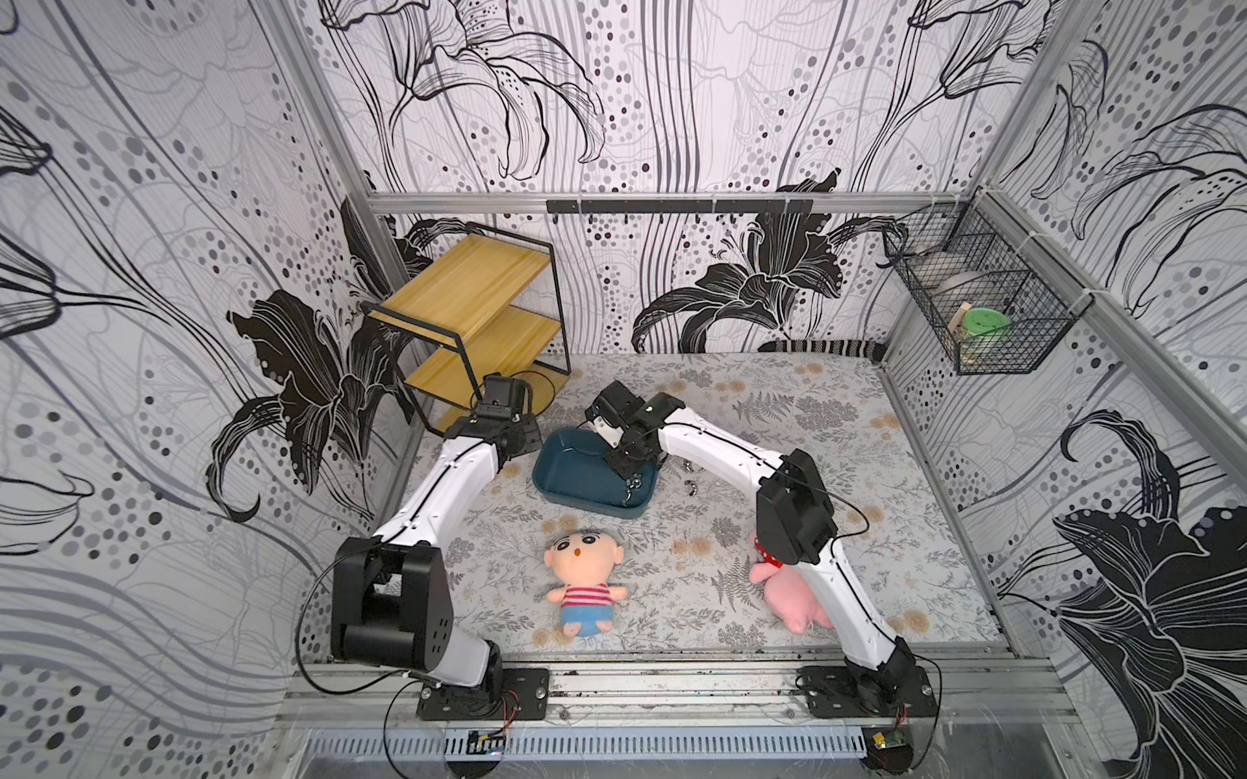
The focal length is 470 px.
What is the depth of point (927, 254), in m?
0.979
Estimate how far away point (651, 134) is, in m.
0.860
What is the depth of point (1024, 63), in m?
0.783
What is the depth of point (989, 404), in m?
0.924
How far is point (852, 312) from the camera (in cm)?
118.5
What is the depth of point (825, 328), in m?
1.215
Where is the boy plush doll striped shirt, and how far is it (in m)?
(584, 561), 0.816 m
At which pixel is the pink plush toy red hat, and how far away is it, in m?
(790, 592), 0.781 m
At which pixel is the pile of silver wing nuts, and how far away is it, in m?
(633, 483), 0.987 m
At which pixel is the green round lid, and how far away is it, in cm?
(977, 321), 81.4 cm
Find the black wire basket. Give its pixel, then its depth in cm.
(996, 303), 82.8 cm
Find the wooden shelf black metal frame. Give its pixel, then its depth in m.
(470, 313), 0.827 m
